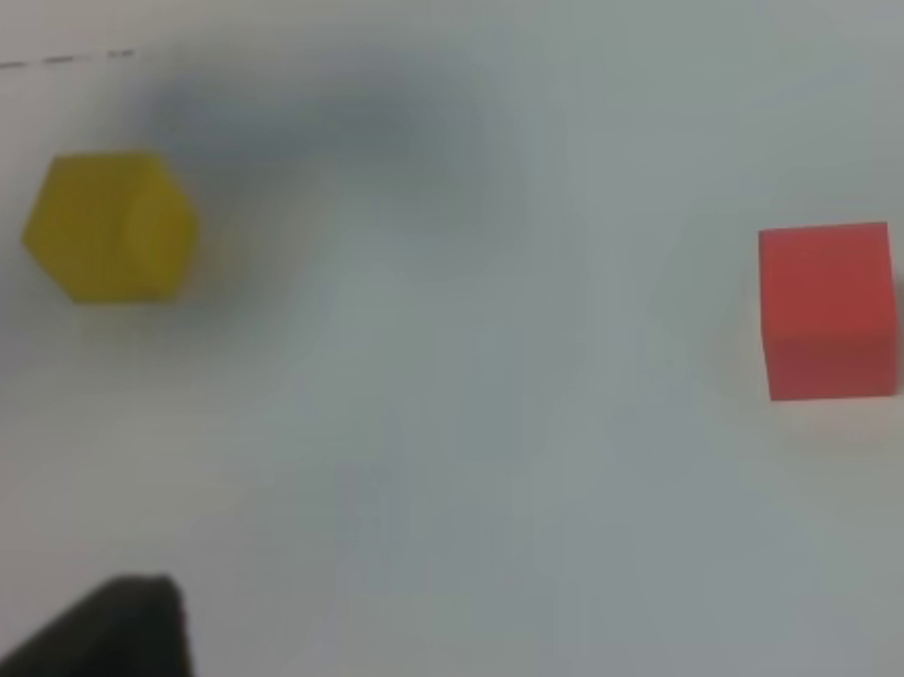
Quick check: width of the yellow cube seen at x=113, y=227?
1: 2.5 centimeters
2: 1.2 centimeters
3: 5.4 centimeters
4: 11.7 centimeters
3
Need depth of the yellow cube seen at x=113, y=227 from the camera.
1: 21.4 centimeters
2: 39.6 centimeters
2
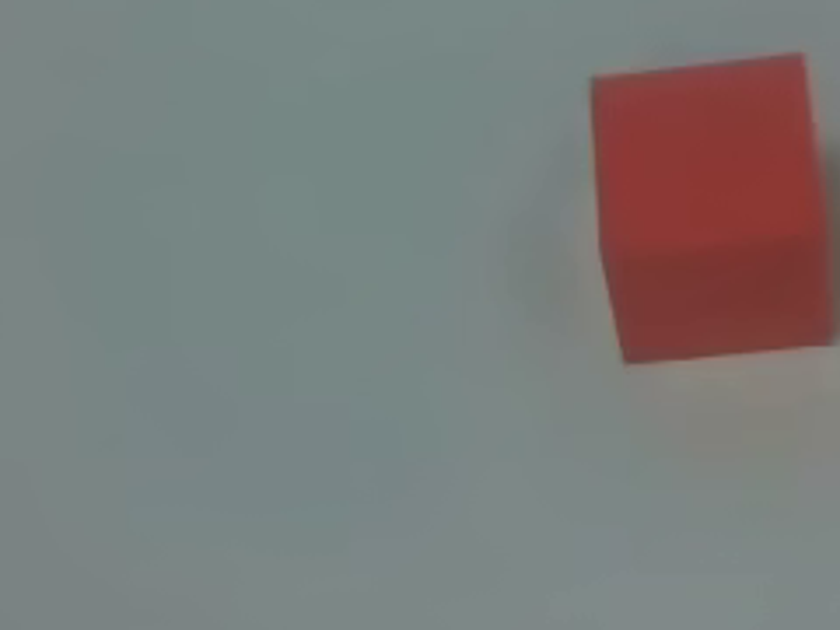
Quick check: width of the red cube seen at x=708, y=204?
1: 3.6 centimeters
2: 1.7 centimeters
3: 7.6 centimeters
1
Need depth of the red cube seen at x=708, y=204 from the camera.
1: 33.9 centimeters
2: 12.7 centimeters
3: 7.8 centimeters
4: 20.8 centimeters
1
